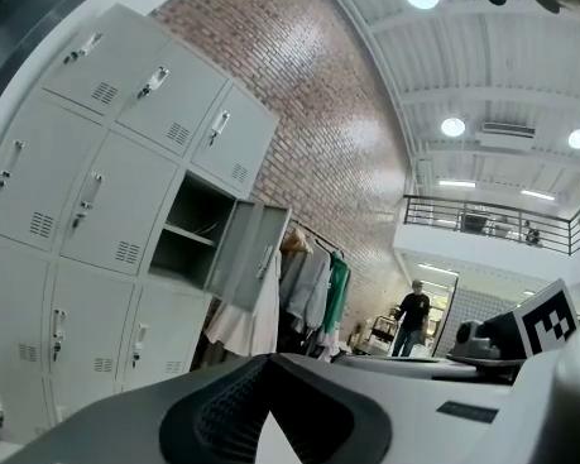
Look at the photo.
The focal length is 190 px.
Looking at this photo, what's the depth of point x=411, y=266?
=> 5.312 meters.
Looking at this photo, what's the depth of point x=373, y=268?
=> 3.703 meters.
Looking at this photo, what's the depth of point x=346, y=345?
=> 3.351 meters.
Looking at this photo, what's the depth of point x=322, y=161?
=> 1.941 meters.
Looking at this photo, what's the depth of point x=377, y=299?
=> 4.326 meters.
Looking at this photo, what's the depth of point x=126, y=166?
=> 0.465 meters.
